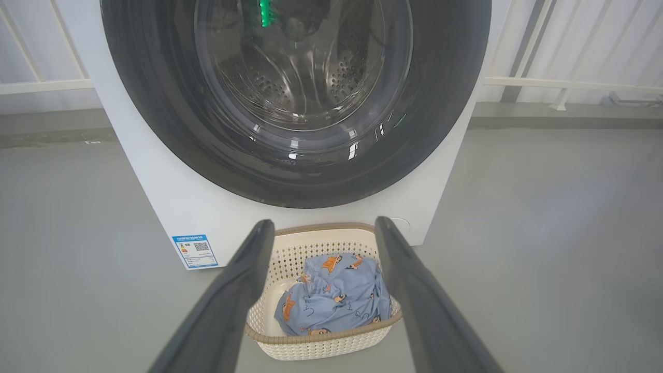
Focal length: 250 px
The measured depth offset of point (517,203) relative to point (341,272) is 13 inches.
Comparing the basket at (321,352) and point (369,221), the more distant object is point (369,221).
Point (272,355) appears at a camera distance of 16 inches.
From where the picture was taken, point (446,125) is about 15 inches away.
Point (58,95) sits 39 inches from the camera.
